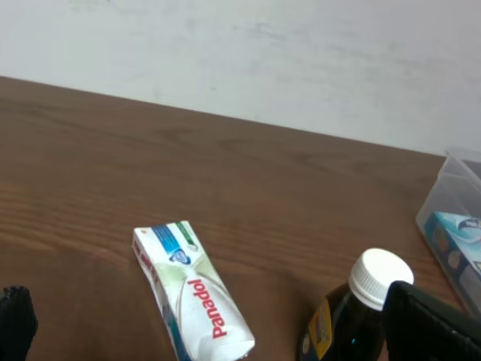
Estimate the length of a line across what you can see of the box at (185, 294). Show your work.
True size ≈ 5.1 cm
Edges: (158, 305), (221, 280)
Size in pixels = sqrt((221 - 158)^2 + (305 - 280)^2) = 68 px
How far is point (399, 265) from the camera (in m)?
0.21
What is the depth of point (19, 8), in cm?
54.4
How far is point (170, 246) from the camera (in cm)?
30.0
